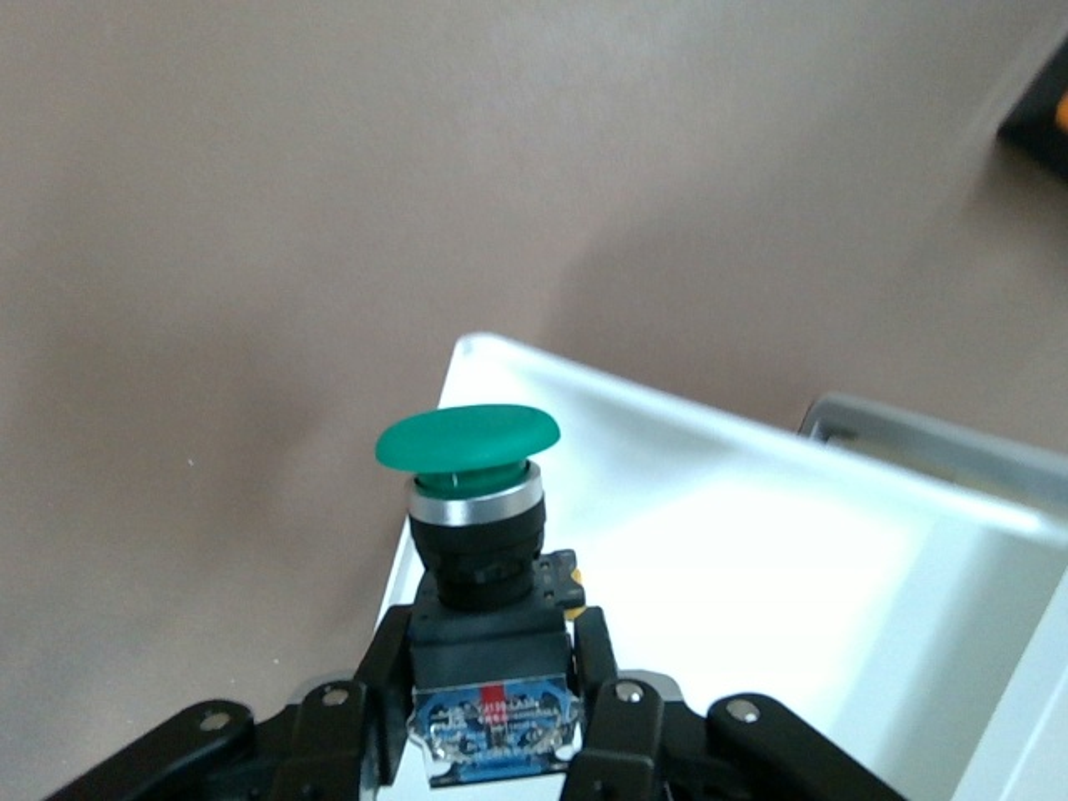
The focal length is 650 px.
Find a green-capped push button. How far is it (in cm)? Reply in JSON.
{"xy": [464, 451], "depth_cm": 13.2}
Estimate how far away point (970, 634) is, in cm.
26.9
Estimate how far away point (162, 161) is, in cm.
27.6
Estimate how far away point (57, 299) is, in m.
0.285
